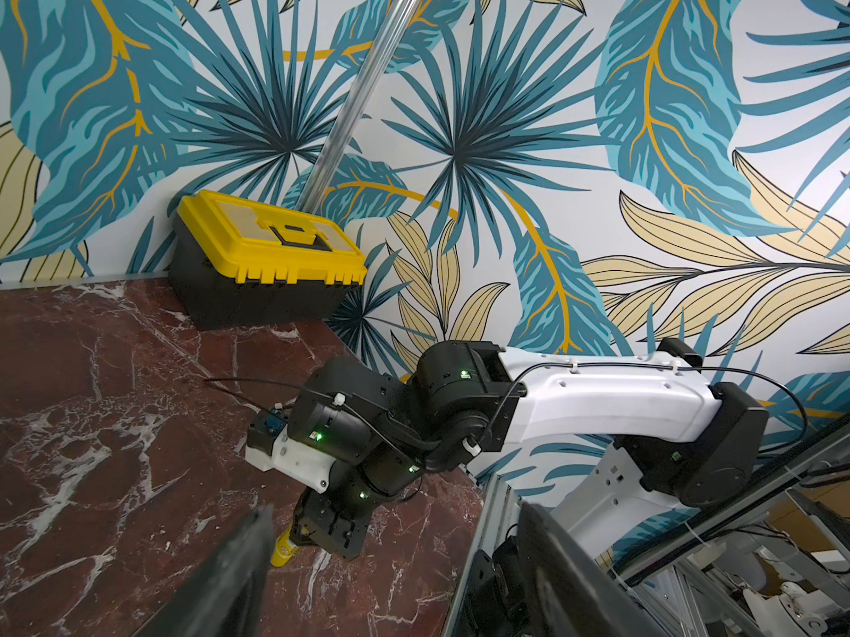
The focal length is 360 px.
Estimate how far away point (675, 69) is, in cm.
56.2
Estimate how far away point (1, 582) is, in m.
0.300
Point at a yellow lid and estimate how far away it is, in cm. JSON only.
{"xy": [262, 242], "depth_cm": 59.4}
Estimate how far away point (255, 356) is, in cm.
65.4
